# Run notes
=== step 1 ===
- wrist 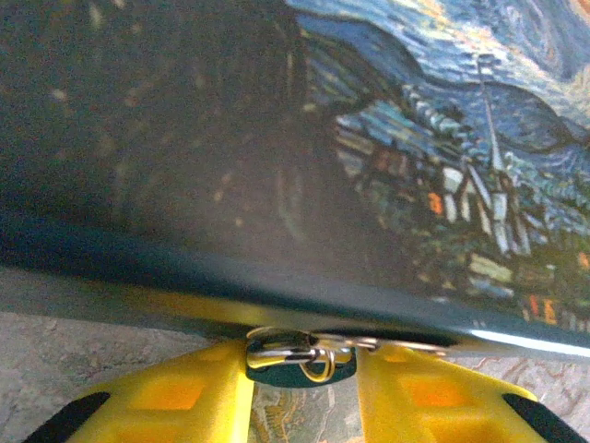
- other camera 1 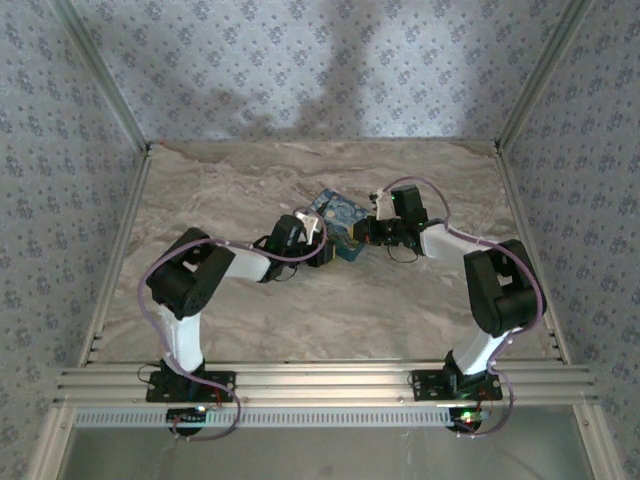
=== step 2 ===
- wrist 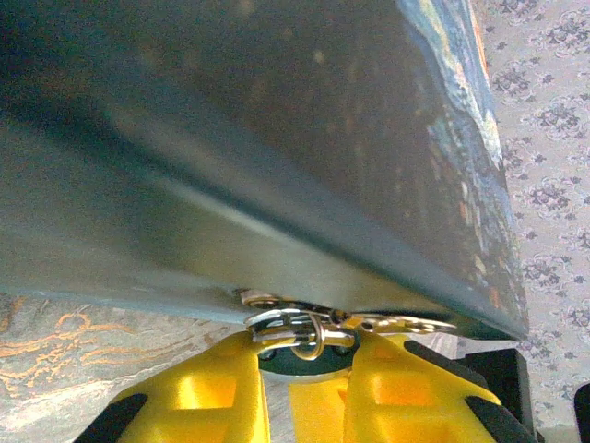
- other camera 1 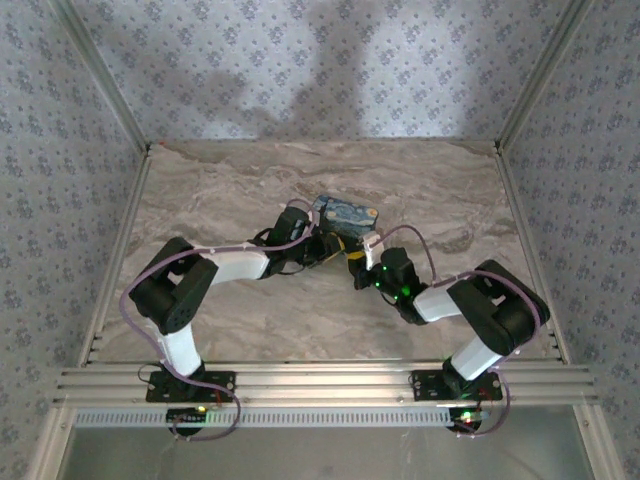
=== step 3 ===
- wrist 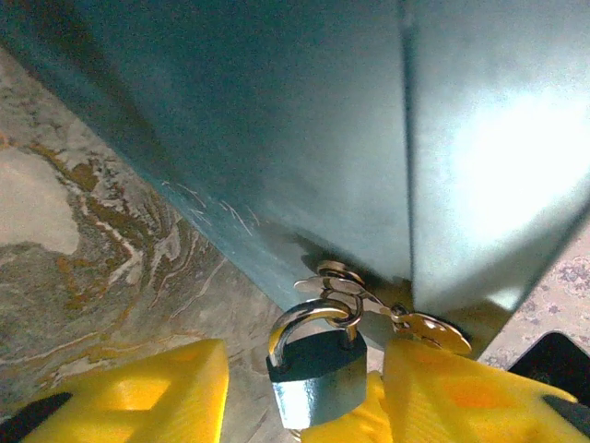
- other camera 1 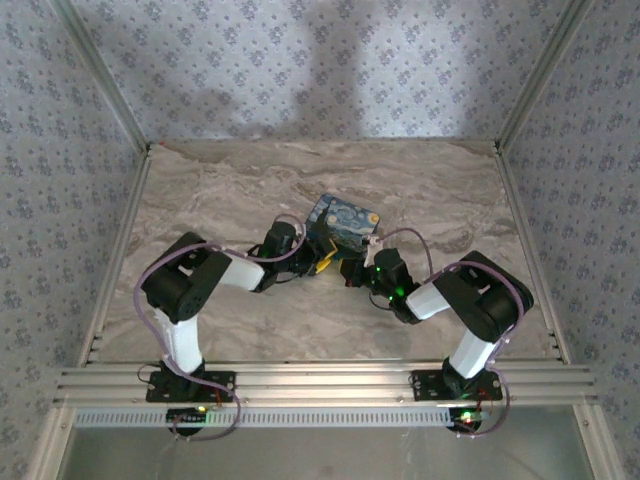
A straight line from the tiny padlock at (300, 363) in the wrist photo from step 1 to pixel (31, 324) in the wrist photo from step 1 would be 6.1cm long.
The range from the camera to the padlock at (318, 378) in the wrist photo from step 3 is 8.3cm.
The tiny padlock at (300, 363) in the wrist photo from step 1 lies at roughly 8.9cm from the camera.
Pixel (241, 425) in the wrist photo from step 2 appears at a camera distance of 5.7cm.
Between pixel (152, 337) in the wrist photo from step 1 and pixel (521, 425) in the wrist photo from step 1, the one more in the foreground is pixel (521, 425) in the wrist photo from step 1.
